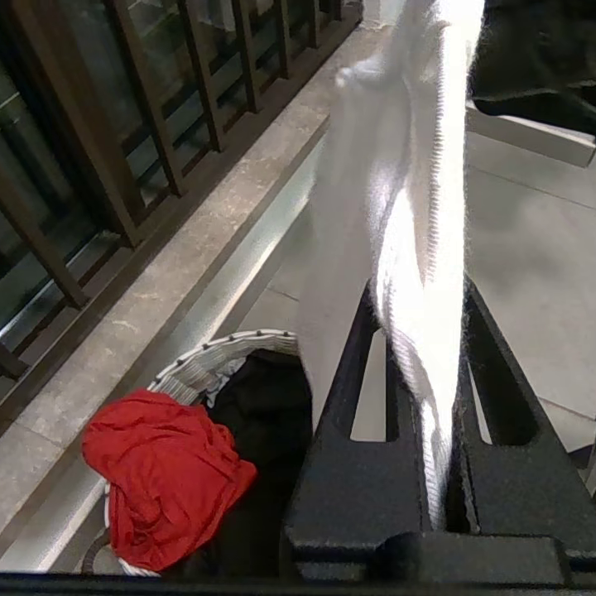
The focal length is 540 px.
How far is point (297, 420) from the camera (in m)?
0.77
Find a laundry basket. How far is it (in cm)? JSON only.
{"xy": [199, 373], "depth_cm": 81.8}
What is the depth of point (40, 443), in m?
0.80
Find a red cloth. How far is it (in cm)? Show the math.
Pixel: (158, 449)
Edge pixels: (110, 404), (206, 540)
Span in the image = sqrt((206 - 110)^2 + (540 - 404)^2) = 166 px
Real span: about 21.8 cm
Depth = focal length * real span / span in the image = 540 * 21.8 / 166 = 70.9 cm
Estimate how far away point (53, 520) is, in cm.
80.3
